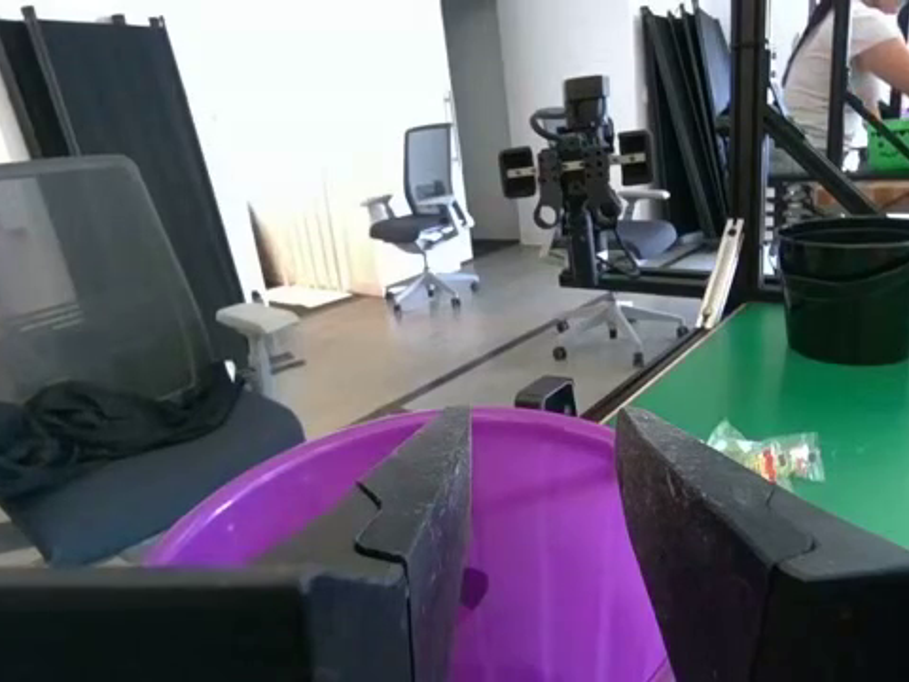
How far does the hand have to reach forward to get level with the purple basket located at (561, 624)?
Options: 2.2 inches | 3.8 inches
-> 3.8 inches
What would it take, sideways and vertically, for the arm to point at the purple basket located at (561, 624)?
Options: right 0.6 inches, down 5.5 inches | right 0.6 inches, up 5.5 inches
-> right 0.6 inches, down 5.5 inches
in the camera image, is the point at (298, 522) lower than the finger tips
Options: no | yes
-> yes
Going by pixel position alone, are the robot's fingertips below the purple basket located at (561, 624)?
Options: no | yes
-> no
